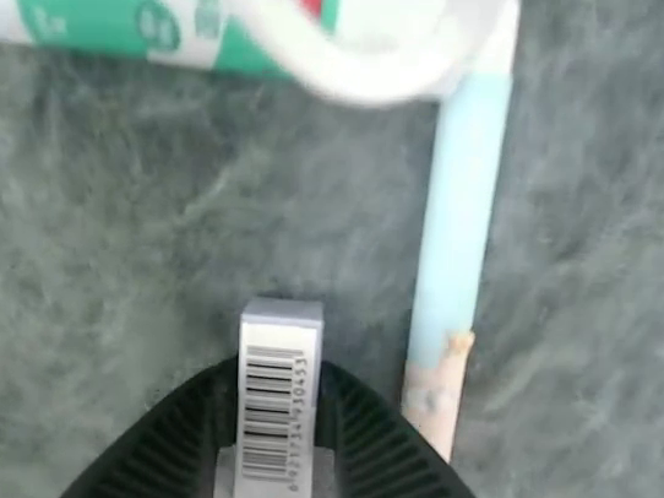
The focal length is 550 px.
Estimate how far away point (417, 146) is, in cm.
11.1
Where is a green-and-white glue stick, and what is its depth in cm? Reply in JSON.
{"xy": [92, 26], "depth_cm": 9.2}
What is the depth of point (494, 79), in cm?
10.0
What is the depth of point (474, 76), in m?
0.100
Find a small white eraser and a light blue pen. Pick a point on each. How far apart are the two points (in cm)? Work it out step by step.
Small white eraser: at (279, 331), depth ~ 10.7 cm
Light blue pen: at (455, 228), depth ~ 10.8 cm
Gap across the image ~ 4.0 cm
Depth gap = 10.8 - 10.7 = 0.1 cm
Distance = sqrt(gap across the image**2 + depth gap**2) = sqrt(4.0**2 + 0.1**2) = 4.0 cm
